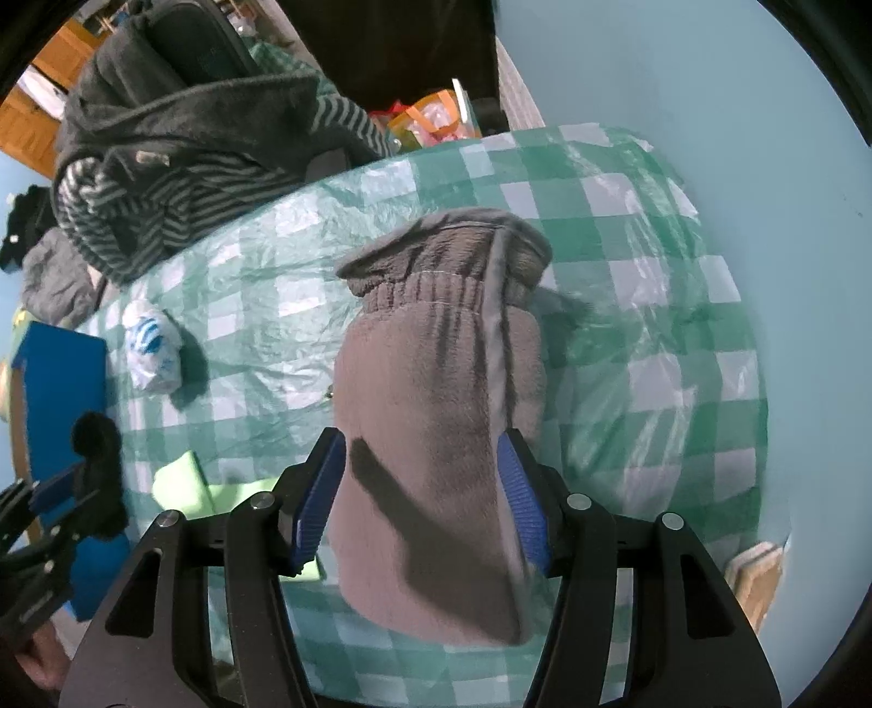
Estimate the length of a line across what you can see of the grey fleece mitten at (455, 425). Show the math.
Real size ≈ 8.2 cm
Opposite edges: (336, 420), (538, 429)
Apparent size = sqrt((538 - 336)^2 + (429 - 420)^2) = 202 px
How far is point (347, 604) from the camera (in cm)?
16.3
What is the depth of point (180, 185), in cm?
35.5
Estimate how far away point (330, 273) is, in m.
0.200
